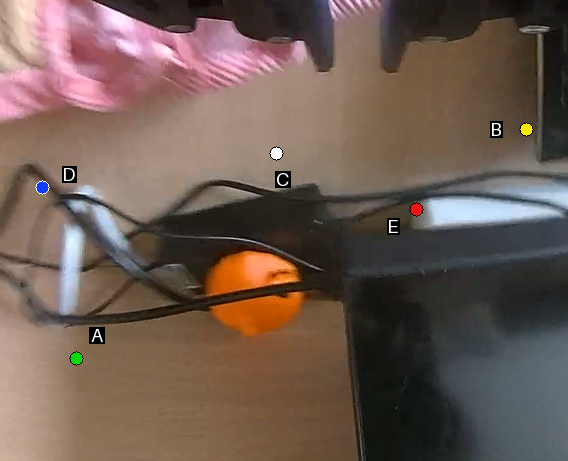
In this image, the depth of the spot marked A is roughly 11.8 inches.
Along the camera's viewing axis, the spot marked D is 11.0 inches out.
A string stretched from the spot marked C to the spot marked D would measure 6.4 inches.
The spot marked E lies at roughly 10.9 inches from the camera.
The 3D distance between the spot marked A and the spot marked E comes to 10.0 inches.
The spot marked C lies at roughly 9.9 inches from the camera.
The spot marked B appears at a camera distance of 9.0 inches.
